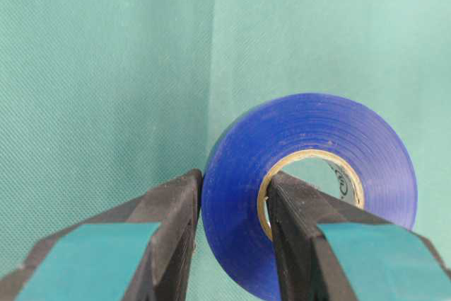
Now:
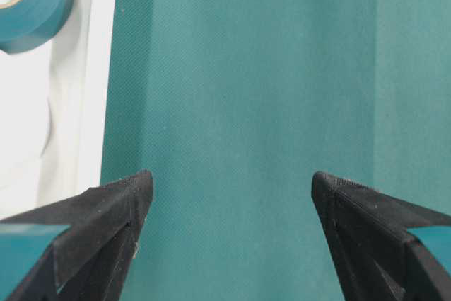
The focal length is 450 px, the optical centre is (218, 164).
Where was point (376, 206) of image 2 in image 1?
on the gripper
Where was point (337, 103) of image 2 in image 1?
[168, 85]
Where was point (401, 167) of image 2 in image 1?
hidden
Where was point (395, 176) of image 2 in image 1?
hidden
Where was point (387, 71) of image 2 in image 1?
[226, 49]
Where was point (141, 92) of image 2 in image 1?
out of view
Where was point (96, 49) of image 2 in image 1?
out of view
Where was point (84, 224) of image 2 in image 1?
on the gripper
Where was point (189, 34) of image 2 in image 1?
out of view
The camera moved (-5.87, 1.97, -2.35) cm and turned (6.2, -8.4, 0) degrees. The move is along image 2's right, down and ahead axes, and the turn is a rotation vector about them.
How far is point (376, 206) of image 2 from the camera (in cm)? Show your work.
Same point in image 1: it moves with the camera, so can't triangulate
Depth ~ 11.9 cm
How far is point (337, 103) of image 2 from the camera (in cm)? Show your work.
Same point in image 1: (168, 85)
Lens distortion: small
Without the rotation = (168, 85) rotated by (-6.2, 8.4, 0) degrees = (234, 135)
Shift in x = 234 - 337 = -103 px
Pixels from centre = 234 - 218 = 16 px
Depth = (focal length * move right - pixels from centre * move ahead) / shift = (450 * (-5.87) - 16 * (-2.35)) / (-103) = (-2641.5 - (-37.6)) / (-103) = -2603.9 / (-103) = 25.3 cm
